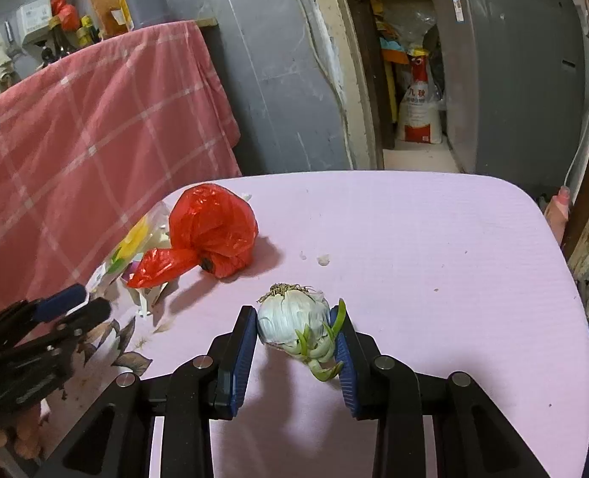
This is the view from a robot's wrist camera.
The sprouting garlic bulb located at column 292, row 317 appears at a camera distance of 10.3 cm.
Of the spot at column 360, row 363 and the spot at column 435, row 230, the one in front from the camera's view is the spot at column 360, row 363.
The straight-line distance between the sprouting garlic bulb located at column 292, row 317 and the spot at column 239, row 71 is 53.3 cm.
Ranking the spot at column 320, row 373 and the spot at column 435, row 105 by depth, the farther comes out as the spot at column 435, row 105.
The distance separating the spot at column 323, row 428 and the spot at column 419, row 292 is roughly 9.0 cm.
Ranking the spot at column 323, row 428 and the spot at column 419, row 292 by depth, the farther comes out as the spot at column 419, row 292.
